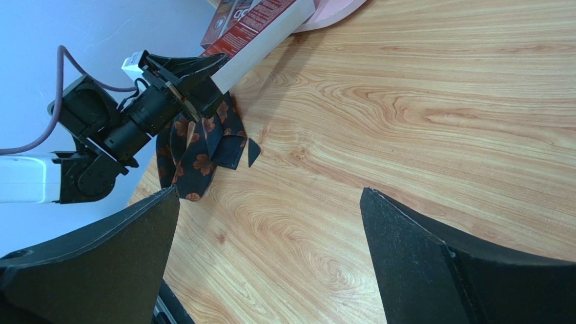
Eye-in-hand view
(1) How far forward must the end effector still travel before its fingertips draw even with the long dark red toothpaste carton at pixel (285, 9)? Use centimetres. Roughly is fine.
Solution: Still 38 centimetres.
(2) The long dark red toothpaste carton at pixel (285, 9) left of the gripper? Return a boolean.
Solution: False
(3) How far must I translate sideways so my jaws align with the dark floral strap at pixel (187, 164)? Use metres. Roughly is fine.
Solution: 0.14 metres left.
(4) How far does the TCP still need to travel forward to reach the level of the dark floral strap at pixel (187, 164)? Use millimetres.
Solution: 249 millimetres or so.
